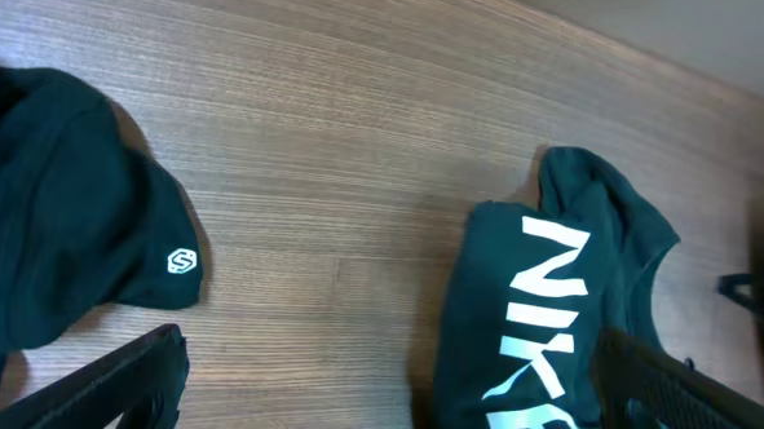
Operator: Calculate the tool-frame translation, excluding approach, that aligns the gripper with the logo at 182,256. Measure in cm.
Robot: It's 14.0cm to the left and 8.7cm down.
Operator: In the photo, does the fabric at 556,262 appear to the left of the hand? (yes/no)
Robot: no
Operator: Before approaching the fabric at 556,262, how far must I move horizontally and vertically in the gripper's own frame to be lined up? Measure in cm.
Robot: It's 13.7cm to the right and 13.0cm down.
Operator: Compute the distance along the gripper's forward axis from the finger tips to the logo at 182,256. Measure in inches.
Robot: That'd be 6.4in.
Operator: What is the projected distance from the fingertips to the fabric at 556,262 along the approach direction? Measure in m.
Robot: 0.219m forward.
